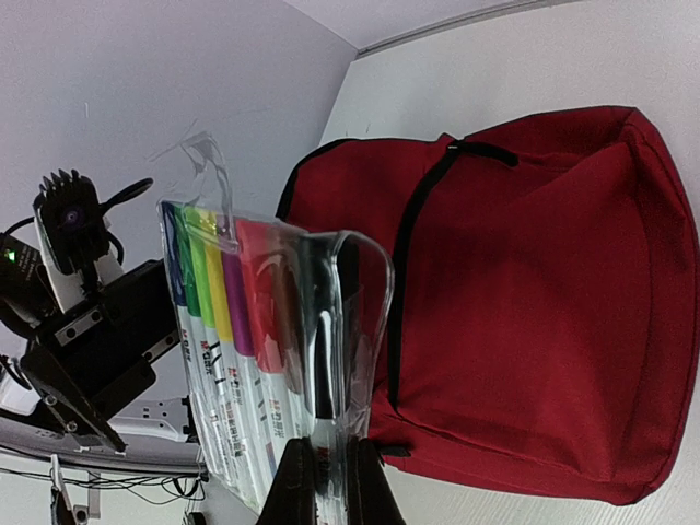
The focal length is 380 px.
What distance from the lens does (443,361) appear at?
0.683 feet

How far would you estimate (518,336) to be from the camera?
17.8 cm

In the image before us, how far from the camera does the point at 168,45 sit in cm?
56.8

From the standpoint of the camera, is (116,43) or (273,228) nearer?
(273,228)

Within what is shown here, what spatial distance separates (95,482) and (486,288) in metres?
0.930

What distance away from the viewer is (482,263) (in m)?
0.197

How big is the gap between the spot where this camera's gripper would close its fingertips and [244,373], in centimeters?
4.0

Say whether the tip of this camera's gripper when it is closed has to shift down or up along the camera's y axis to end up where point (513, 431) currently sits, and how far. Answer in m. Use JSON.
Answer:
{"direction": "down", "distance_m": 0.047}

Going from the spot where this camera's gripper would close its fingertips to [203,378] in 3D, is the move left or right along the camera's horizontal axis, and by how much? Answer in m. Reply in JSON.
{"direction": "left", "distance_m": 0.055}

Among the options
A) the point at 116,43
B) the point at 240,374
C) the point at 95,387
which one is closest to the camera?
the point at 240,374

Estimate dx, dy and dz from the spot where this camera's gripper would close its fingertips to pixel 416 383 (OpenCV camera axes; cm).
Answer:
(4.3, 2.2, 12.6)

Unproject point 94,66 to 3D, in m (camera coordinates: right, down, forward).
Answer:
(-0.436, -0.347, 0.502)

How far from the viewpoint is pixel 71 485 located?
609 millimetres

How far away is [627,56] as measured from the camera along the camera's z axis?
0.289 metres

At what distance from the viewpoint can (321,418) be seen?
0.082 metres

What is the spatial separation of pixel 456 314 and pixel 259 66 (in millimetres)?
676

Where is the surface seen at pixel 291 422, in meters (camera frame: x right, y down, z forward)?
(-0.014, 0.044, 0.097)

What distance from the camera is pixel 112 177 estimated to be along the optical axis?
1.867ft

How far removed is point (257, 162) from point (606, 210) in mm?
648

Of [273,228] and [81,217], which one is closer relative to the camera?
[273,228]

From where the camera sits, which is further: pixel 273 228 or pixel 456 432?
pixel 456 432

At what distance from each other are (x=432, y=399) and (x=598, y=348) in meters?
0.103

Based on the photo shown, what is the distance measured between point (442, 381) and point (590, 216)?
13.1 centimetres

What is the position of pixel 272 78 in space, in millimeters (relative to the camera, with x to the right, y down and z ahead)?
(-141, -377, 697)

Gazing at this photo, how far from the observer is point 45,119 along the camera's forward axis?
475 mm

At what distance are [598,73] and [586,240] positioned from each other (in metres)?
0.284

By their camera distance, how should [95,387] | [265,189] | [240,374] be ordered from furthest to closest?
[265,189] > [95,387] > [240,374]
